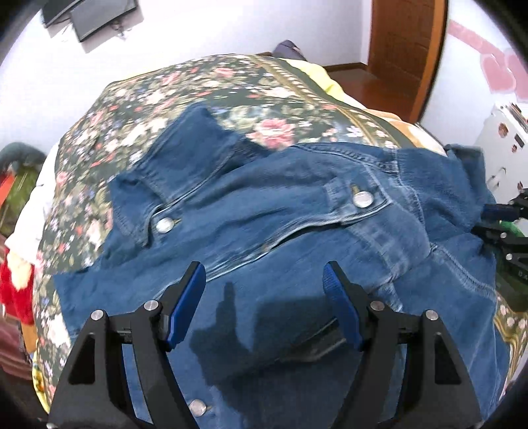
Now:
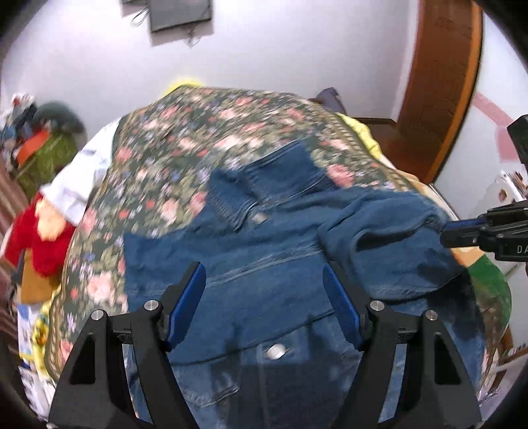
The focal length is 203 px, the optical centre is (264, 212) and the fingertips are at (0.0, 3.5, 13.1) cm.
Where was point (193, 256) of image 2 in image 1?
[112, 288]
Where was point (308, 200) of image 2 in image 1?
[220, 186]
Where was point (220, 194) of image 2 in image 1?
[120, 206]
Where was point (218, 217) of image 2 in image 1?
[122, 236]
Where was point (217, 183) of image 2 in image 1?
[116, 193]
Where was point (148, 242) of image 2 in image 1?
[73, 280]
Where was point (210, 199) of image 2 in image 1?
[114, 214]
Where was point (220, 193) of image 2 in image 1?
[120, 205]
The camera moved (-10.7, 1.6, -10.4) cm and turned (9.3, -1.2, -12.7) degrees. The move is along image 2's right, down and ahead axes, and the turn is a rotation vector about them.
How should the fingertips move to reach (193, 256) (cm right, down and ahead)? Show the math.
Match in image 1: (112, 288)
Lens distortion: too large to triangulate
Depth by eye ≈ 28.8 cm
Right of the camera ≈ -10.7 cm
Down from the camera ≈ 6.6 cm
Offset = (right, down, depth) − fingertips = (-10.7, 6.6, 28.8) − (0.0, 3.5, 13.1) = (-10.7, 3.1, 15.7) cm
Between the fingers? no
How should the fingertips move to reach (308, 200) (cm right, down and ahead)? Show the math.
Match in image 1: (220, 186)
Lens distortion: small
Corrected for the turn = (220, 186) rotated by (-9.3, 1.2, 12.7) degrees = (228, 210)
Parallax in x = 228 − 308 = -80 px
Pixels from centre = 228 − 264 = -36 px
Depth = (focal length × move right − pixels from centre × move ahead) / parallax = (203 × (-10.7) − (-36) × (-10.4)) / (-80) = (-2172.1 − 374.4) / (-80) = -2546.5 / (-80) = 31.8 cm
Right of the camera = (x − centre x) × depth / focal length = (308 − 264) × 31.8 / 203 = 6.9 cm
Down from the camera = (y − centre y) × depth / focal length = (200 − 212) × 31.8 / 203 = -1.9 cm
Offset = (right, down, depth) − fingertips = (6.9, -1.9, 31.8) − (0.0, 3.5, 13.1) = (6.9, -5.4, 18.7) cm
Between the fingers? no
